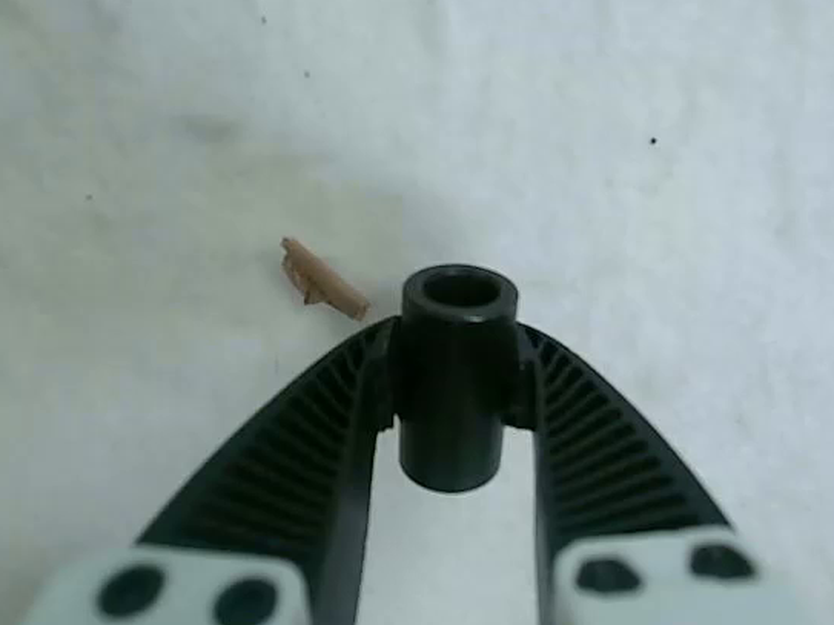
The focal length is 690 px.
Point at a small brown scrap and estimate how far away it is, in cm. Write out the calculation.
Location: (320, 284)
Endpoints: (284, 256), (358, 320)
Apparent size = sqrt((358 - 284)**2 + (320 - 256)**2) = 98 px
Physical size ~ 2.0 cm
Distance from the camera = focal length * physical size / apparent size = 690 * 2.0 / 98 = 14.1 cm
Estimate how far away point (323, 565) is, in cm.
8.0
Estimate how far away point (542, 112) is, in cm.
13.6
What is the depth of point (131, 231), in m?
0.140
